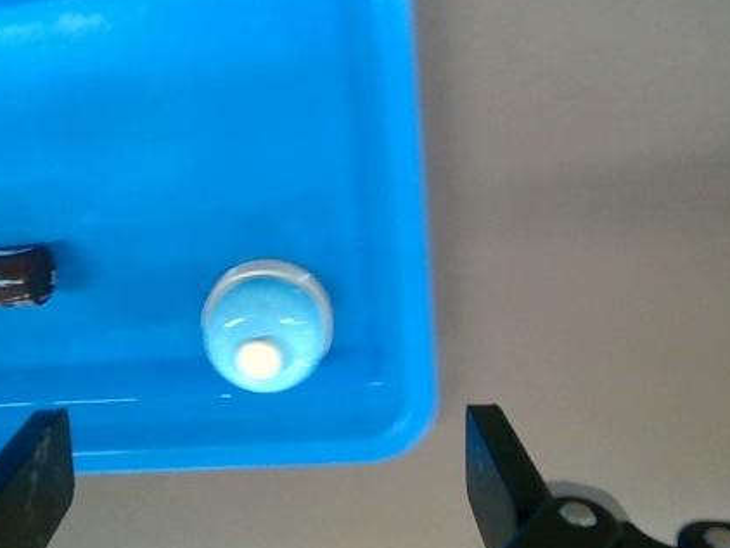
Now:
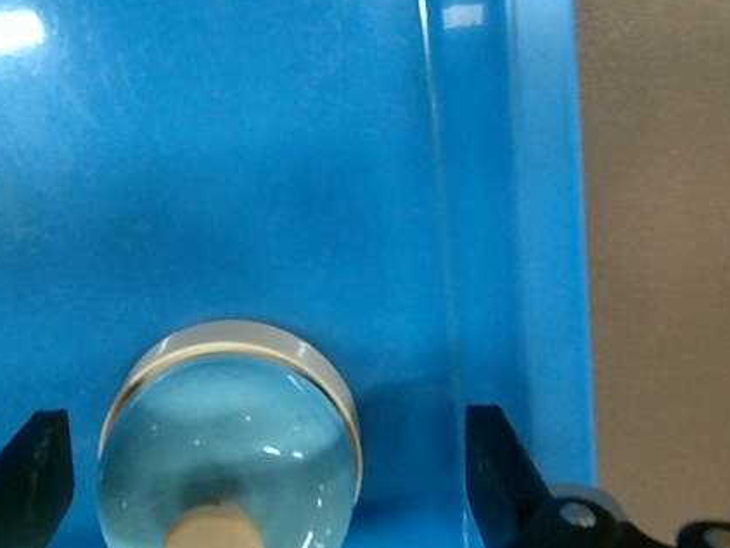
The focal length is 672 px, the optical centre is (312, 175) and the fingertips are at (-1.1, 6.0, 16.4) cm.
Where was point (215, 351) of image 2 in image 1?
[261, 274]
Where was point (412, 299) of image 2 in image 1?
[355, 254]
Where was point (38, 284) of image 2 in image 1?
[175, 238]
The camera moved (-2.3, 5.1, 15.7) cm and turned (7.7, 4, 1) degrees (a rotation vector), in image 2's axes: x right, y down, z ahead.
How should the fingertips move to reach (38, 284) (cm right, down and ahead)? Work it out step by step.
Match in image 1: (175, 238)
Lens distortion: small
Without the rotation = (175, 238) rotated by (-7.7, -4, -1) degrees = (124, 336)
Shift in x = 124 - 38 = 86 px
Pixels from centre = 124 - 312 = -188 px
Depth = (focal length * move right - pixels from centre * move ahead) / shift = (672 * (-2.3) - (-188) * 15.7) / 86 = (-1545.6 - (-2951.6)) / 86 = 1406 / 86 = 16.3 cm
Right of the camera = (x - centre x) * depth / focal length = (38 - 312) * 16.3 / 672 = -6.6 cm
Down from the camera = (y - centre y) * depth / focal length = (284 - 175) * 16.3 / 672 = 2.6 cm
Offset = (right, down, depth) - fingertips = (-6.6, 2.6, 16.3) - (-1.1, 6.0, 16.4) = (-5.5, -3.4, -0.1) cm
Would the fingertips close on that exact spot? no
